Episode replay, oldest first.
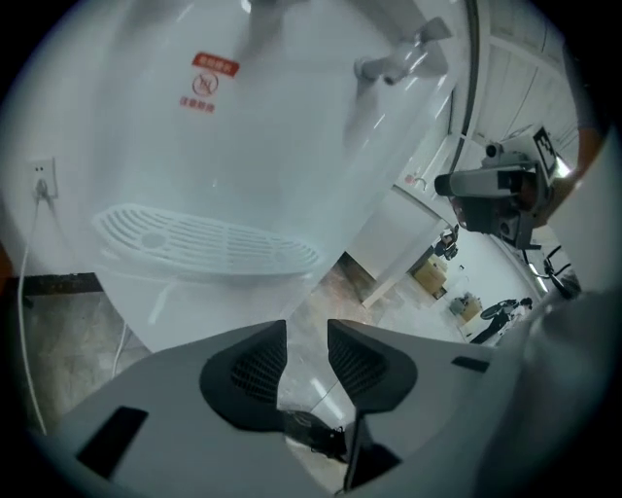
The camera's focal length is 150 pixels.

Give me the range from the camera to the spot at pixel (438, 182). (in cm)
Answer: Roughly 14.3 centimeters.
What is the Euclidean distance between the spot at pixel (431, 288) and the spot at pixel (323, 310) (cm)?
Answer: Roughly 280.1 centimeters.
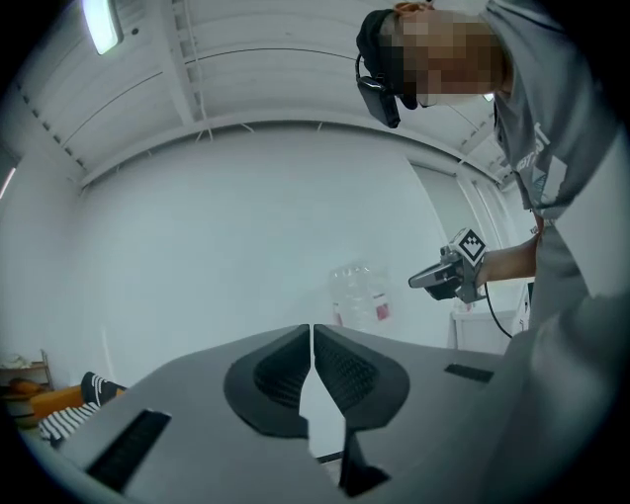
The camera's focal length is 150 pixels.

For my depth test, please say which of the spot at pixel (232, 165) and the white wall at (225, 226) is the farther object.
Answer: The spot at pixel (232, 165).
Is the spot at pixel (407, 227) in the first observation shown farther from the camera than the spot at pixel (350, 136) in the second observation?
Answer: Nope.
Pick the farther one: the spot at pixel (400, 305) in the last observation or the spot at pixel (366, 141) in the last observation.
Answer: The spot at pixel (366, 141) in the last observation.
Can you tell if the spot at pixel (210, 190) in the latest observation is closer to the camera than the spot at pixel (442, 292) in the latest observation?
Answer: Nope.
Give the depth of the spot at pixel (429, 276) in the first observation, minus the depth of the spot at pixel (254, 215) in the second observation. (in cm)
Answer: 149.3 centimeters.
